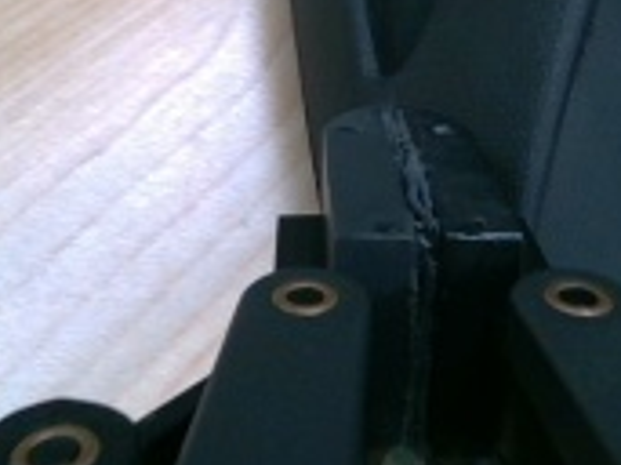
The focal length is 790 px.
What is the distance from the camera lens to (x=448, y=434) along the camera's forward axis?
0.088m

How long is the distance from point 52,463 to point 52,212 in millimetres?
78

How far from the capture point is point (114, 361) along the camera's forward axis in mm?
128

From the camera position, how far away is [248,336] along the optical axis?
0.227ft

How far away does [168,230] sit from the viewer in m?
0.136

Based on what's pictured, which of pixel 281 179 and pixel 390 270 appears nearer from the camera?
pixel 390 270

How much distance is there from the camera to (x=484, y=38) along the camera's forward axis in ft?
0.325

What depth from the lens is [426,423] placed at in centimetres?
8.8

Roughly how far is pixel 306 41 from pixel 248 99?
0.050 ft

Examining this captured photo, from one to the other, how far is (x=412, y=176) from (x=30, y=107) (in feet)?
0.255

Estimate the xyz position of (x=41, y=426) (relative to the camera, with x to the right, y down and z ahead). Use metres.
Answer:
(-0.021, 0.015, 0.063)

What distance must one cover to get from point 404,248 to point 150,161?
7.0 centimetres

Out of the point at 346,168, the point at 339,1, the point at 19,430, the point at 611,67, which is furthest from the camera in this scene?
the point at 611,67

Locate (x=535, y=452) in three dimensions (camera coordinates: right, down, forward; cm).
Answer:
(2.1, 2.0, 7.4)

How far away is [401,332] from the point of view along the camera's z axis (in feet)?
0.273

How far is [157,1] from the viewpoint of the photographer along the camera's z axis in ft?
0.482

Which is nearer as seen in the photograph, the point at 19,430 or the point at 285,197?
the point at 19,430

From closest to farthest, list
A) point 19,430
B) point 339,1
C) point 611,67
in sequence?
point 19,430 → point 339,1 → point 611,67

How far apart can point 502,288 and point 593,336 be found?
1.3 cm

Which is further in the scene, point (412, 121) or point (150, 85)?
point (150, 85)

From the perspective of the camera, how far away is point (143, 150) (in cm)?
13.8

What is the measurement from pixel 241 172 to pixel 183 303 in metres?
0.025

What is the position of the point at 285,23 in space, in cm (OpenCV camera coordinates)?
(-0.5, -4.1, 15.1)
